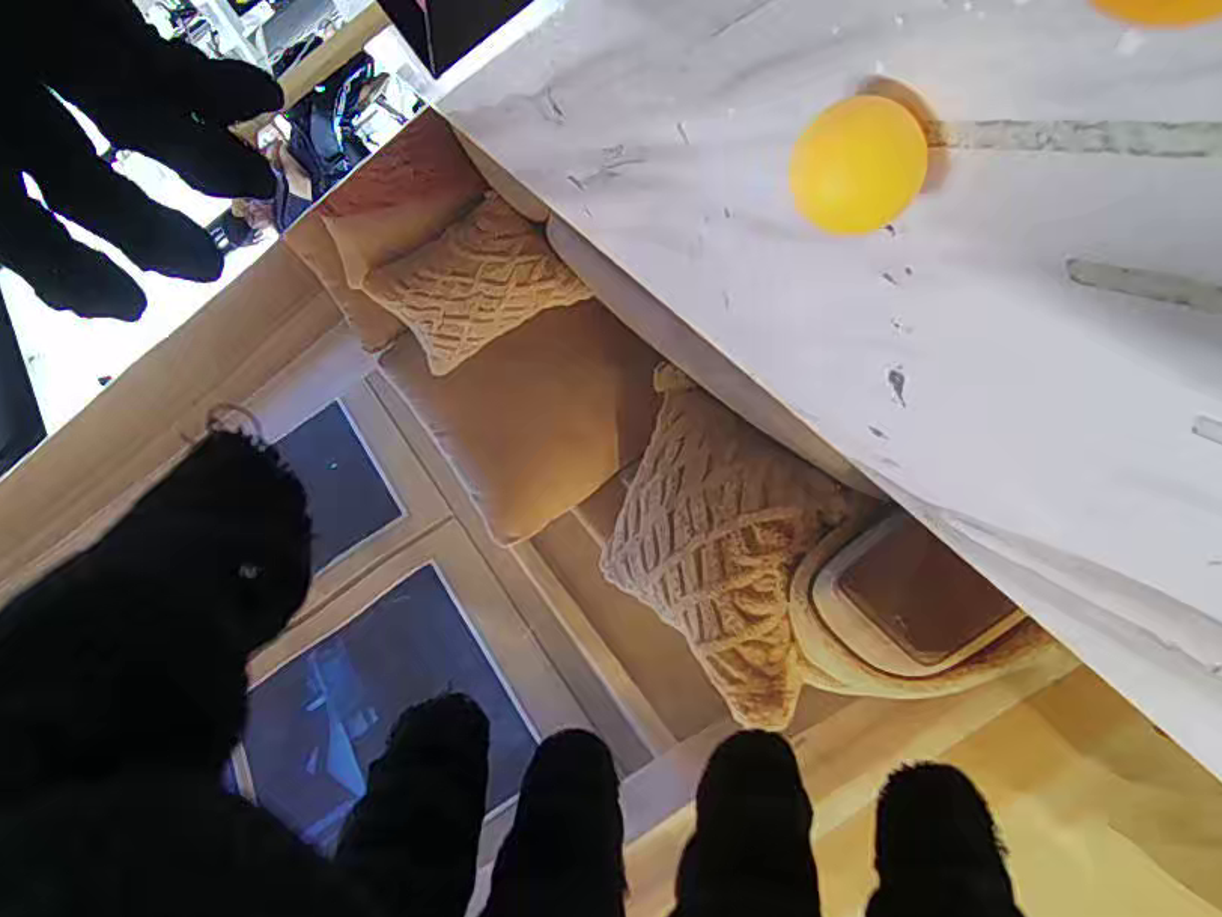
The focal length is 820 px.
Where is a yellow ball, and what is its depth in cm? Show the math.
Location: (857, 170)
Opposite edges: (814, 120), (903, 209)
Span in pixels = √((903 − 814)² + (209 − 120)²) = 126 px
Actual span ≈ 3.8 cm
Distance = focal length × actual span ÷ span in pixels = 820 × 3.8 ÷ 126 = 24.7 cm
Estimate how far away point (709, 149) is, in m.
0.377
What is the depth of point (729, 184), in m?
0.382
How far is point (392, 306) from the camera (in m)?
0.902
